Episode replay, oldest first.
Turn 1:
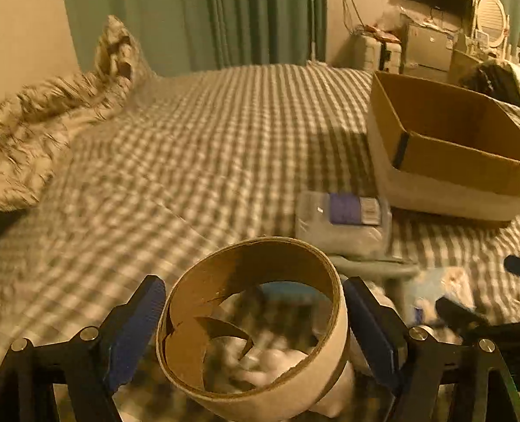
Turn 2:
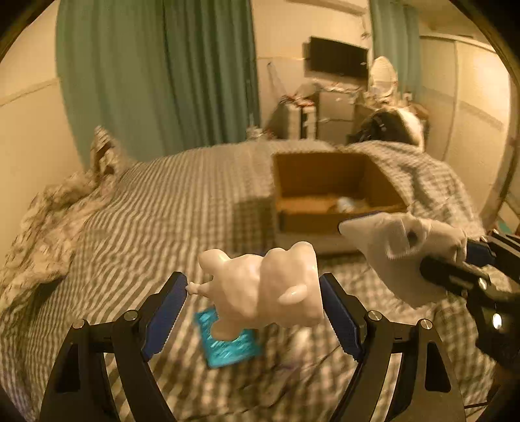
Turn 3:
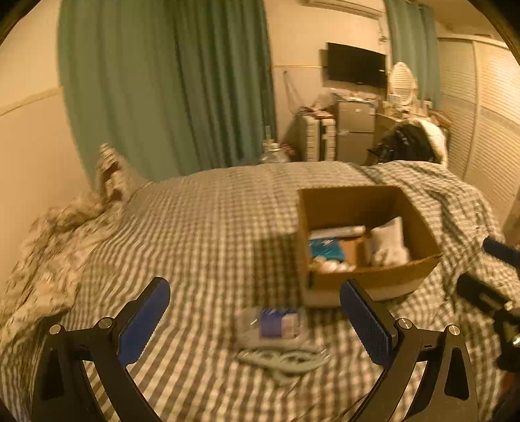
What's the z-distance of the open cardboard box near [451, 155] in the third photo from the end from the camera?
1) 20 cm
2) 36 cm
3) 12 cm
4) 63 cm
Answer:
1
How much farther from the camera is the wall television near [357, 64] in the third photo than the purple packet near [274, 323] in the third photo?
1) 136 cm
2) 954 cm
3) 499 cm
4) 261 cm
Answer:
1
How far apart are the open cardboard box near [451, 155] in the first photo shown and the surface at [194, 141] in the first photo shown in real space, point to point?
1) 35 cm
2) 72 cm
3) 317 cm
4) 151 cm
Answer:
1
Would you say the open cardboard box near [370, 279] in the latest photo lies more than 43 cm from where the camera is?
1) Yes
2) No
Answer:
2
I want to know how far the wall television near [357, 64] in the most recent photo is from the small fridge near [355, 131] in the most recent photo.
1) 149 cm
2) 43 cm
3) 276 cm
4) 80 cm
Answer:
4
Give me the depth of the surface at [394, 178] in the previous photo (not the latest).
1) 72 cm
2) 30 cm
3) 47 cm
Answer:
3
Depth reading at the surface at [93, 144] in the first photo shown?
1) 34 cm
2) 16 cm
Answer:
1
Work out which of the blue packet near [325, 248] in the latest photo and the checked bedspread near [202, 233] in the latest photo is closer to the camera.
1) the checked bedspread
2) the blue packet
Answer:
2
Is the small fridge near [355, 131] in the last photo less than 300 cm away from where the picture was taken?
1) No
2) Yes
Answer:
2
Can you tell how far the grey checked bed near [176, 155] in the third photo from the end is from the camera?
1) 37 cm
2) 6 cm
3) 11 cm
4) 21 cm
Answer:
1
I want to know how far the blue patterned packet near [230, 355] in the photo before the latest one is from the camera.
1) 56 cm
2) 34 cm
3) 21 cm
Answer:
3
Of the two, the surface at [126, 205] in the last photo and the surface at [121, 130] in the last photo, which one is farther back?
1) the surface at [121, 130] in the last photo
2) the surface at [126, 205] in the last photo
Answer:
1
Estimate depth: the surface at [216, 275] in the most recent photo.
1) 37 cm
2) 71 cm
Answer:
1
